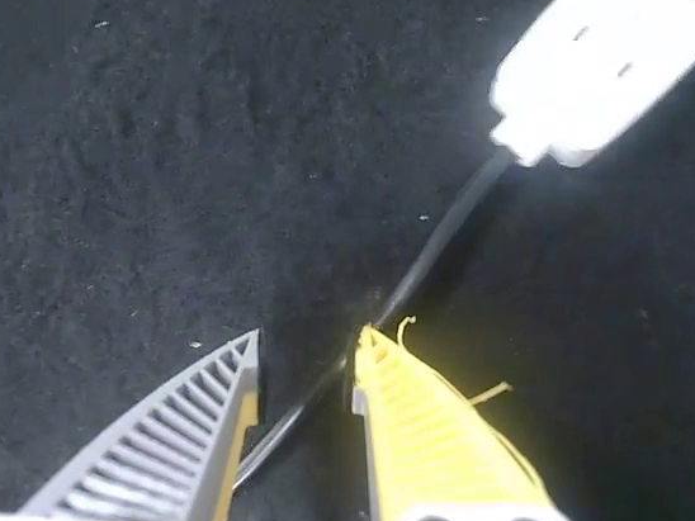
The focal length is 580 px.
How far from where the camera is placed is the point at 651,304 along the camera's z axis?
0.439 ft

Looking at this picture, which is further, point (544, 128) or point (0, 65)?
point (0, 65)

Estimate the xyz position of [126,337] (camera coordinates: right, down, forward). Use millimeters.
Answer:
(-56, 20, 145)

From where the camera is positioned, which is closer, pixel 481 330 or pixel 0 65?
pixel 481 330

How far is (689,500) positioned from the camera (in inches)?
5.02

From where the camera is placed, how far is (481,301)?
138 millimetres

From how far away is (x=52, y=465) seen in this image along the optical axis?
0.141 metres

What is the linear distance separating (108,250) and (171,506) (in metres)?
0.089

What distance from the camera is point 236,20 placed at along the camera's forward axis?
0.509 ft

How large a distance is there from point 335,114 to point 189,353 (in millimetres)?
71

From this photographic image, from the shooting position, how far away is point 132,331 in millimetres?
145

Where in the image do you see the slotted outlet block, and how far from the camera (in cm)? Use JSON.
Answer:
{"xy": [613, 50], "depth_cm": 13.1}

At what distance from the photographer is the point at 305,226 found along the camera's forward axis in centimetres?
14.5

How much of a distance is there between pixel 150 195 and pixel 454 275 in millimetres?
81

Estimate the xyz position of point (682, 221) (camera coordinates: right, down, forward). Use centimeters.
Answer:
(7.6, -0.9, 13.6)

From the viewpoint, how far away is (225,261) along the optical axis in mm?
145

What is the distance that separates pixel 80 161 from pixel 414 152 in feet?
0.292

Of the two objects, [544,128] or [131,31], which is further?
[131,31]
